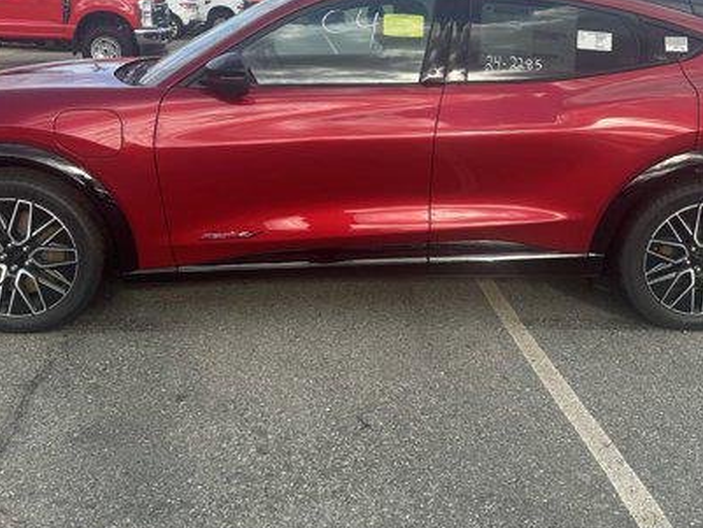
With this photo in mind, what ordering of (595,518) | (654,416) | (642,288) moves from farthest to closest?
(642,288), (654,416), (595,518)

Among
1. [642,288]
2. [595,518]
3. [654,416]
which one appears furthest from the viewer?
[642,288]

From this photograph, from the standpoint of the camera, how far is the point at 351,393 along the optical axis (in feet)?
10.8

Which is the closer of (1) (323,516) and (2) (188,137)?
(1) (323,516)

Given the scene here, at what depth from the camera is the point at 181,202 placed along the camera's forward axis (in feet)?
11.4

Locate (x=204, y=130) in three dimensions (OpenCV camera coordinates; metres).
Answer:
(-0.65, -0.58, 3.42)

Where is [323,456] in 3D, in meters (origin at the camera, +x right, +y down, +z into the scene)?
(-0.10, 0.69, 2.88)

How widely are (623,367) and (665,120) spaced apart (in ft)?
3.70

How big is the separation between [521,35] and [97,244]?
2.15 m

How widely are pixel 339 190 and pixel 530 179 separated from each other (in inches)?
34.5

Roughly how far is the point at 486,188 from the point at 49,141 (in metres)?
1.95

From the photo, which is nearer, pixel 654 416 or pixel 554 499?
pixel 554 499

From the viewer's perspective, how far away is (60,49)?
14.8 m

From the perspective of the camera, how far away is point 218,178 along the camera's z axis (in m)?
3.46

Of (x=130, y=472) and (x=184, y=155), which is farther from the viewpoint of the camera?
(x=184, y=155)

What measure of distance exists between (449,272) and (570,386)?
783 millimetres

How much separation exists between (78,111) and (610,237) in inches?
99.0

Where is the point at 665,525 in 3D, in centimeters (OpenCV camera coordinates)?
(99, 82, 254)

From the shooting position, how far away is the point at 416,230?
11.8 feet

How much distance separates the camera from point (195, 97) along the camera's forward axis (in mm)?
3452

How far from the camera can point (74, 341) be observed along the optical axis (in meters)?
3.68

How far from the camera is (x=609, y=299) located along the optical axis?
4226mm

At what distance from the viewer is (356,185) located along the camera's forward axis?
3529 millimetres
